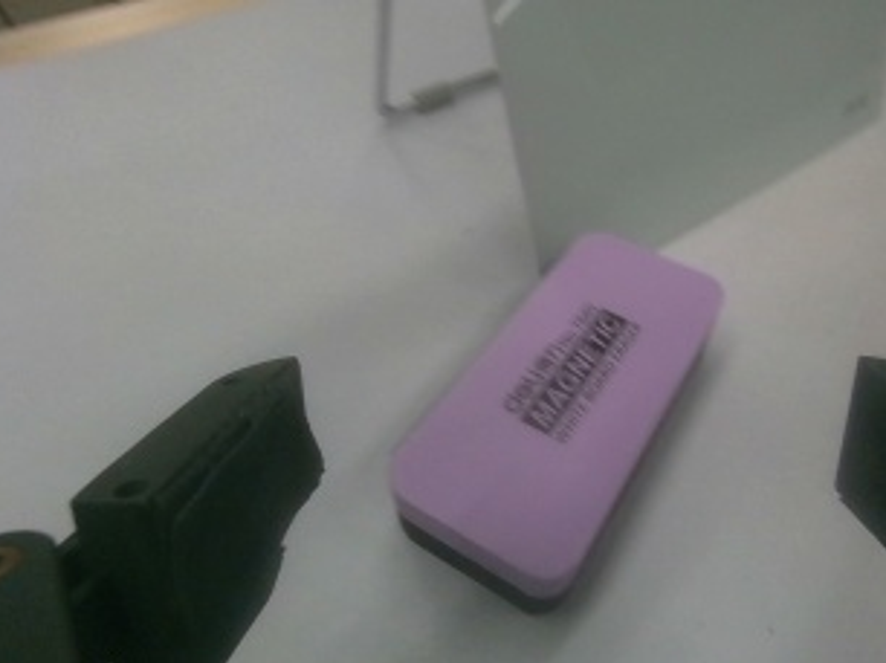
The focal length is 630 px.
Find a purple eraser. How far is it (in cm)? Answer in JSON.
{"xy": [516, 461], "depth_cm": 14.8}
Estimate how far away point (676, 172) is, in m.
0.23
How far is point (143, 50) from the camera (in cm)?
32.2
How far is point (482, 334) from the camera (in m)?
0.21
